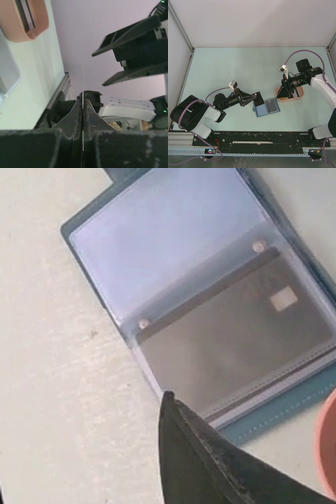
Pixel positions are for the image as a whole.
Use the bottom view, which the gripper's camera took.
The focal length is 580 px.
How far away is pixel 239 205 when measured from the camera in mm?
299

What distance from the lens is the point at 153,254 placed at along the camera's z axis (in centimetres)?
31.0

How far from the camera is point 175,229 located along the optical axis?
308 millimetres

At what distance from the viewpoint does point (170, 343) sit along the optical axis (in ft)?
0.99

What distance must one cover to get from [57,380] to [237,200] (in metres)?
0.14

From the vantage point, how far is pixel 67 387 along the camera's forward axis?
13.12 inches

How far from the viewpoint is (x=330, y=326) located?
0.28m

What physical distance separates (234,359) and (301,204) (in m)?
0.09

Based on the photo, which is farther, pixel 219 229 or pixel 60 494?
pixel 60 494

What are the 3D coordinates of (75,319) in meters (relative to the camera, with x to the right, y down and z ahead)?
(-0.055, -0.010, 0.335)

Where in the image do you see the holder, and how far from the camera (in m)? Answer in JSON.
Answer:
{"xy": [177, 224], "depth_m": 0.308}

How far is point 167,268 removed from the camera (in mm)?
308

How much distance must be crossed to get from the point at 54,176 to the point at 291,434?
0.20 m

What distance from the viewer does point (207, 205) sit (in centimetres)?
30.3

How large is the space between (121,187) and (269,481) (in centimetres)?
25.7

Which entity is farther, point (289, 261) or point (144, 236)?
point (144, 236)

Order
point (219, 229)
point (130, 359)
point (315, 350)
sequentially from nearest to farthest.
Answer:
1. point (315, 350)
2. point (219, 229)
3. point (130, 359)

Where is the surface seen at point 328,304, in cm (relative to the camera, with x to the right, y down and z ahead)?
(7.3, -1.4, 28.1)
